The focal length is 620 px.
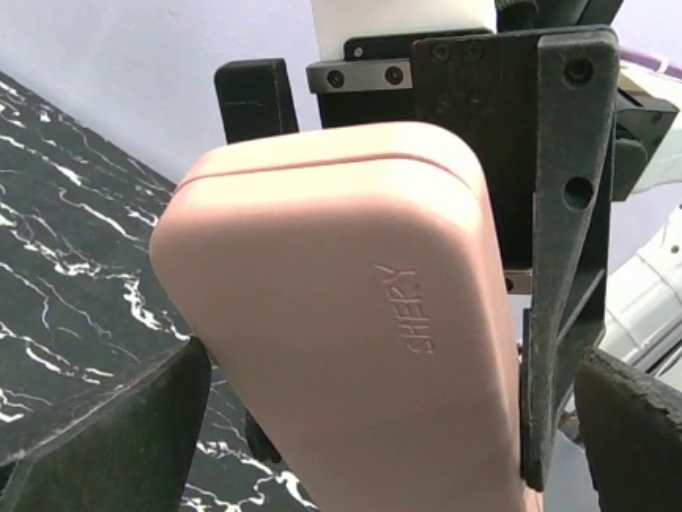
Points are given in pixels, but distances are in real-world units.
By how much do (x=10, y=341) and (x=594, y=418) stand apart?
0.413 meters

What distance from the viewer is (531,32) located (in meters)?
0.178

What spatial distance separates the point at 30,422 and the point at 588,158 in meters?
0.146

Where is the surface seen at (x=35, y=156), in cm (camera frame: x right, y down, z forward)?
(-29.3, -9.5, 62.4)

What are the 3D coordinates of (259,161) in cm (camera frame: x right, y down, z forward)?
(-1.6, -1.9, 12.7)

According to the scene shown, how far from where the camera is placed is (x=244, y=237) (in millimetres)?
117

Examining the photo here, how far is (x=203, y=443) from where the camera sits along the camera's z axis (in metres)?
0.457

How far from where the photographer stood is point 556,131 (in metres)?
0.169

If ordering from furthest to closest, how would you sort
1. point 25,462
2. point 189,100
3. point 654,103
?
point 189,100, point 654,103, point 25,462

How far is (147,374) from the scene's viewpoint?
0.401 feet

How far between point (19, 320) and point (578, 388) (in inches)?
16.54

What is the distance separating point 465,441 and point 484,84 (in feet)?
0.352

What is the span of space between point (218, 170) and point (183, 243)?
0.017 meters

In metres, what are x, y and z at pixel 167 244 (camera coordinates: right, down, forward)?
(-0.033, -0.002, 0.124)

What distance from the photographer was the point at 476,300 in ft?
0.374

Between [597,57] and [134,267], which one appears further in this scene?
[134,267]

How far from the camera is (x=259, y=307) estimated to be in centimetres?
12.9

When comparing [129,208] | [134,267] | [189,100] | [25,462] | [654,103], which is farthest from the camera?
[189,100]

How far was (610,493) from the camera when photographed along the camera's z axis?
117 mm

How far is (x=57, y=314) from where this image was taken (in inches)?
18.74

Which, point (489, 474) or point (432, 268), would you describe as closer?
point (432, 268)

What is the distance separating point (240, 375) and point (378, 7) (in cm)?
12.6

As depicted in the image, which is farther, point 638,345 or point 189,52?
point 189,52
